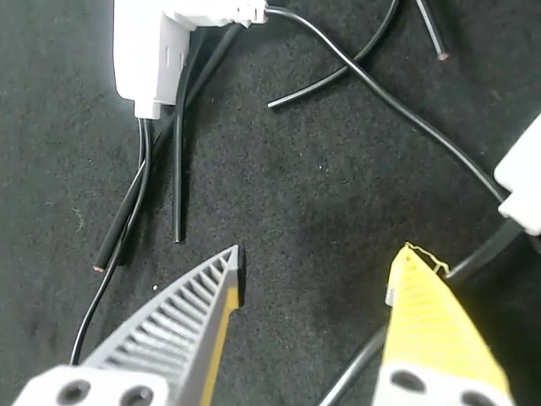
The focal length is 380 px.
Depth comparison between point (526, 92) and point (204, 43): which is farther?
point (204, 43)
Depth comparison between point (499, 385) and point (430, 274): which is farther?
point (430, 274)
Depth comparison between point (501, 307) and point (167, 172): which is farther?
point (167, 172)
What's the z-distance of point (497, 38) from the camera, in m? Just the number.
0.127
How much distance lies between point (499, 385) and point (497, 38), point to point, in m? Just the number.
0.108
